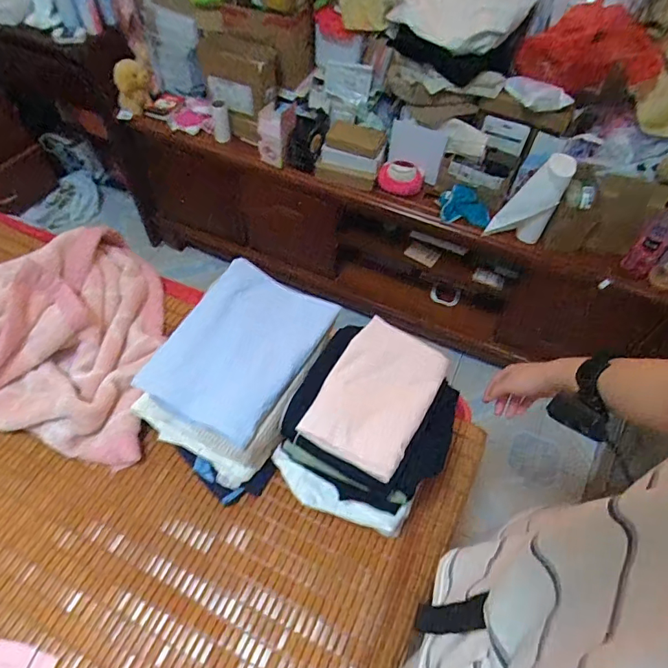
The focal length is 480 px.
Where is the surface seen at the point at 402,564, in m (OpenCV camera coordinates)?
(0.115, 0.388, 0.805)

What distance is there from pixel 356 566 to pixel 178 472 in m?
0.360

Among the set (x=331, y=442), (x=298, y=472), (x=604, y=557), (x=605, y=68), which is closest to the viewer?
(x=604, y=557)

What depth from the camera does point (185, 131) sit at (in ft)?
4.584

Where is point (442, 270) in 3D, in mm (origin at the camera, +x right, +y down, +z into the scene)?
(340, -198, 1501)

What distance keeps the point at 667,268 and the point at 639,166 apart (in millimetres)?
243

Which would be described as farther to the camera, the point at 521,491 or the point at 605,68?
the point at 521,491

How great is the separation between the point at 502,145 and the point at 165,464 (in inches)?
41.80

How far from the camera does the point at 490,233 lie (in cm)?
118.1

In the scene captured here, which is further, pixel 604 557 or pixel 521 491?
pixel 521 491

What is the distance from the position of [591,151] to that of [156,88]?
1189mm

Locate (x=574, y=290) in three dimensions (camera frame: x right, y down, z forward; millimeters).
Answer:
(596, -108, 1184)

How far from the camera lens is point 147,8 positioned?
1302 mm

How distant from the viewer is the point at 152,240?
6.528 ft

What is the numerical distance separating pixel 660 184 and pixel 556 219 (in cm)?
23.9

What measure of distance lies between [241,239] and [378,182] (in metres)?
0.683

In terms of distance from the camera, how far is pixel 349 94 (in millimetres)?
1281

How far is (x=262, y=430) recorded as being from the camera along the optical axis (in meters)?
0.792

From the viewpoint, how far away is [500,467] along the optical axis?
58.11 inches

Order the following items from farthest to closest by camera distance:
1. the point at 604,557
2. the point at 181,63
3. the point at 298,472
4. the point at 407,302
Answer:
1. the point at 407,302
2. the point at 181,63
3. the point at 298,472
4. the point at 604,557

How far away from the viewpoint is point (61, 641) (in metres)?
0.734

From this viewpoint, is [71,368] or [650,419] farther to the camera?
[71,368]

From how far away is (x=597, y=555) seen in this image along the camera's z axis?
0.928 ft
